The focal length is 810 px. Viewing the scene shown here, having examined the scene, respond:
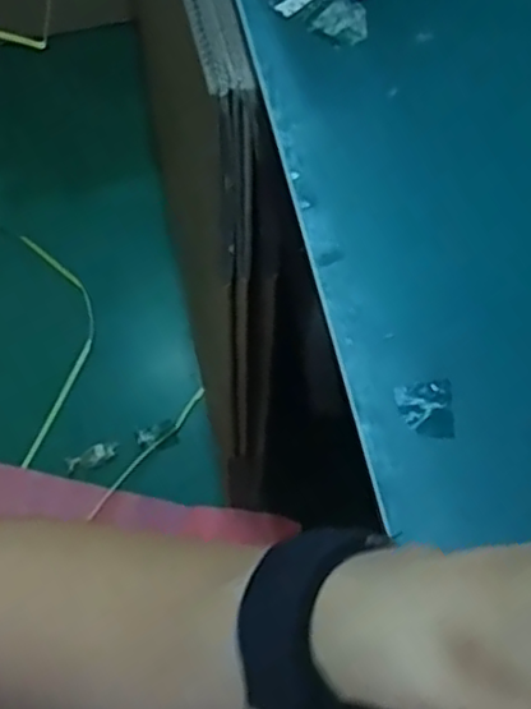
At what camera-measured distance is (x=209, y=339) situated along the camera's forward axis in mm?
1242

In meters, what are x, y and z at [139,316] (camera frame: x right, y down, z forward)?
(-0.206, -0.064, 1.345)

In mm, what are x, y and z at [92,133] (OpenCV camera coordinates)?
(-324, -415, 1533)

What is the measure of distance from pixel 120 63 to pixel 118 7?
0.331 feet

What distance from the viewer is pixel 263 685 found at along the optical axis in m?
0.214

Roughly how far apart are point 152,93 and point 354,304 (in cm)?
122.4

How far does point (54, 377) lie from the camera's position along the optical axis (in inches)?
48.25

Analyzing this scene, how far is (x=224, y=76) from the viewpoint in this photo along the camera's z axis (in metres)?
0.498

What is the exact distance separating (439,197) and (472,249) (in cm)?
3.6

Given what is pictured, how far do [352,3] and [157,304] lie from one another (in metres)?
0.895

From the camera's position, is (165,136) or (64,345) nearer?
(64,345)

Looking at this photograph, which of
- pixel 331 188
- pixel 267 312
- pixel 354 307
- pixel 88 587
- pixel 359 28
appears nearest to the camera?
pixel 88 587

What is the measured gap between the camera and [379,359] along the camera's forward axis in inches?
14.68

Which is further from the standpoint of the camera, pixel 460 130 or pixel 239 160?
pixel 239 160

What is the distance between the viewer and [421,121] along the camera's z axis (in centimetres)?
43.4

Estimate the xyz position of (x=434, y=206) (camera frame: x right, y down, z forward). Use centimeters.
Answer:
(8.7, -7.6, 41.2)

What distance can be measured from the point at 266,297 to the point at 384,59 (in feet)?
0.850

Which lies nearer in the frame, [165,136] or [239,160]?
[239,160]

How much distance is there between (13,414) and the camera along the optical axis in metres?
1.237

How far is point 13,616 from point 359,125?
301 mm

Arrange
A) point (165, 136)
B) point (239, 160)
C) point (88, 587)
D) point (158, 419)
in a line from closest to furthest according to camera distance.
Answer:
point (88, 587)
point (239, 160)
point (158, 419)
point (165, 136)

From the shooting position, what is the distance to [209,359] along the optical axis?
4.048ft

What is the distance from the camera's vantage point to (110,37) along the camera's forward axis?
5.068ft
